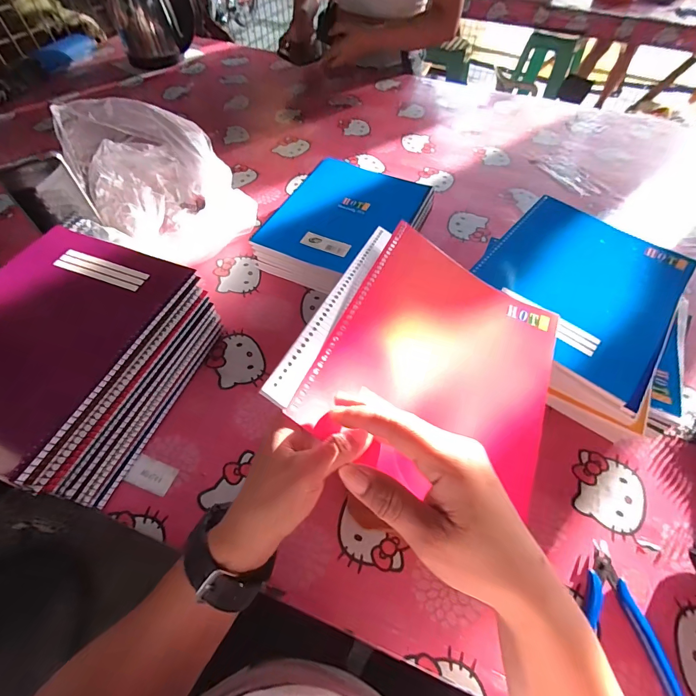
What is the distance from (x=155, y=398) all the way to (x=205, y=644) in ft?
0.807

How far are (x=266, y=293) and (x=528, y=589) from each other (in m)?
0.478

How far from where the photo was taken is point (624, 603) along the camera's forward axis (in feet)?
1.105

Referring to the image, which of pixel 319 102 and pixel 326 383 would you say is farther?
pixel 319 102

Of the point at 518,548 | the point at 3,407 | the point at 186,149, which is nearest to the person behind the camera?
the point at 518,548

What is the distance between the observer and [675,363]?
0.422 m

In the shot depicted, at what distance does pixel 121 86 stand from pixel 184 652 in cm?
123.5

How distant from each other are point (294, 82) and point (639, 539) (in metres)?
1.176

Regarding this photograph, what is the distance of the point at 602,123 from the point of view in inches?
33.96

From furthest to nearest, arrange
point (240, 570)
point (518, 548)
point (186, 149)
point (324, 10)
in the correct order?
1. point (324, 10)
2. point (186, 149)
3. point (240, 570)
4. point (518, 548)

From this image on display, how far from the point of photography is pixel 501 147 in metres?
0.802

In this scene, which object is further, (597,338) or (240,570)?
(597,338)

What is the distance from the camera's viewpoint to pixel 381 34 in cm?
93.5

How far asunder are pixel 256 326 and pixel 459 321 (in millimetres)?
290

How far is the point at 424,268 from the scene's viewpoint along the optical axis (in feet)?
1.207

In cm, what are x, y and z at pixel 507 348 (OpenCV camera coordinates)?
(15.6, 0.0, 35.4)

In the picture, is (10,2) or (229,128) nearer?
(229,128)

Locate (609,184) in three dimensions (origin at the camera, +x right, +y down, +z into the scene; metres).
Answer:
(0.522, -0.326, 0.724)

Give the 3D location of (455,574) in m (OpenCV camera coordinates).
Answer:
(0.054, 0.114, 0.183)

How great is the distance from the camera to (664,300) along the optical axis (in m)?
0.414

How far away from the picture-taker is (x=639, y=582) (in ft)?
1.158

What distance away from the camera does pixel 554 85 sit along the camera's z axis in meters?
2.081

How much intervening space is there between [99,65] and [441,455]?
136.8 centimetres
